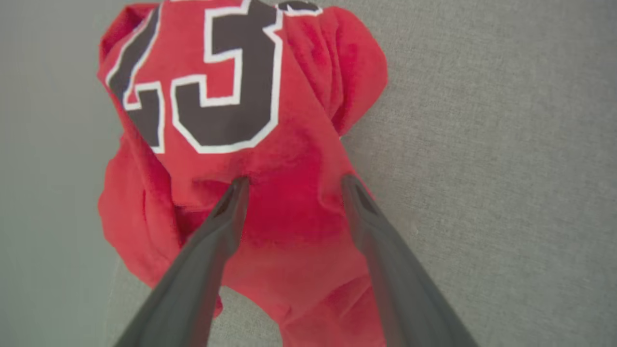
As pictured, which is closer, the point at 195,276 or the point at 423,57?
the point at 195,276

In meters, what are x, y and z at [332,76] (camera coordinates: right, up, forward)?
(0.014, 0.047, 0.124)

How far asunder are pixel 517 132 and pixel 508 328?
0.128 meters

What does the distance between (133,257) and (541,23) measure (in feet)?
1.047

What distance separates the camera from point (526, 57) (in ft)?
0.532

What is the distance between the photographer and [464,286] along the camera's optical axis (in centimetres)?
14.7

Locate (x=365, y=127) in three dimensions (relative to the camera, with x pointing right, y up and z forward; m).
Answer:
(0.042, 0.028, 0.170)

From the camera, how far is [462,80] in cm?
16.5

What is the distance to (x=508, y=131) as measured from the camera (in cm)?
15.5

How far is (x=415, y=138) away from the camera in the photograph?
0.538 feet

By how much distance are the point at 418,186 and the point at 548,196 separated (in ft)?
0.272

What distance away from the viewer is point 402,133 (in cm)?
16.6

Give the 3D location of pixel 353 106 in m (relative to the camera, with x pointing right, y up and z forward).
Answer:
(0.027, 0.034, 0.135)

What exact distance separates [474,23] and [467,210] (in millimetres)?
139

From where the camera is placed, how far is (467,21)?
0.173m

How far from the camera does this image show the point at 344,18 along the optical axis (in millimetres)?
136

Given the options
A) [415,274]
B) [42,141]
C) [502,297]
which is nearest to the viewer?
[415,274]

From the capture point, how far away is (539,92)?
15.7 centimetres

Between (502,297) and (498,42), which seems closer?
(502,297)

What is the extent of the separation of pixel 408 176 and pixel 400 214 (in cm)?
2.6

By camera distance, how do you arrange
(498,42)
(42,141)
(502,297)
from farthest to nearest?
(42,141) > (498,42) > (502,297)

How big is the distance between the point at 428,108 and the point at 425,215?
0.245ft

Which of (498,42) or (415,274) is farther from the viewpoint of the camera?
(498,42)
